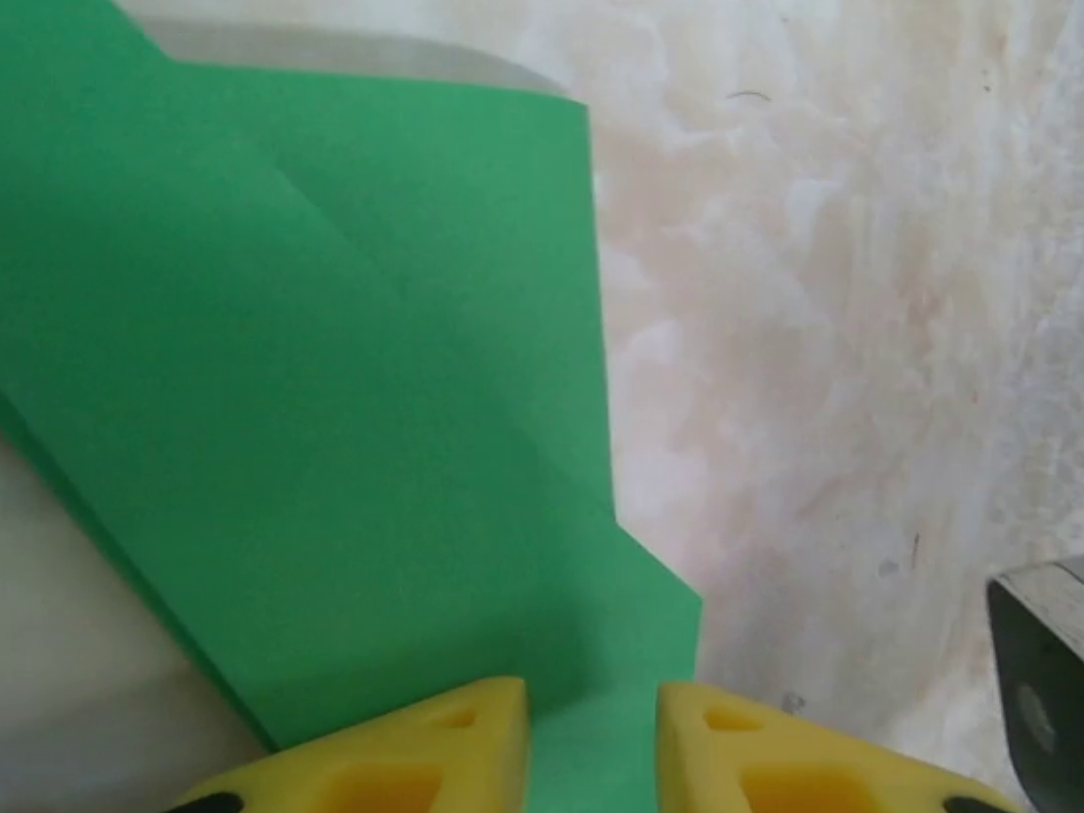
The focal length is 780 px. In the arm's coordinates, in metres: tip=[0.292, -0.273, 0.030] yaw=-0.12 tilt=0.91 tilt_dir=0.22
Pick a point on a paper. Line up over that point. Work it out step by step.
Paper: pixel (325, 447)
Going straight down, the gripper lands at: (525, 685)
Offset right in the picture ≈ -0.025 m
Offset up in the picture ≈ 0.035 m
Picture right, in the arm's axes = (cos(yaw), sin(yaw)) = (cos(-0.12), sin(-0.12)) = (0.993, -0.120)
Picture up, in the arm's axes = (-sin(yaw), cos(yaw)) = (0.120, 0.993)
Move = offset right × picture right + offset up × picture up = -0.025 × (0.993, -0.120) + 0.035 × (0.120, 0.993) = (-0.021, 0.038) m
Target = tip + move = (0.292, -0.273) + (-0.021, 0.038) = (0.271, -0.235) m
Distance to move = √((-0.021)² + 0.038²) = 0.043 m
Lined up already (within 0.02 m)? 0.043 ≥ 0.02, so no
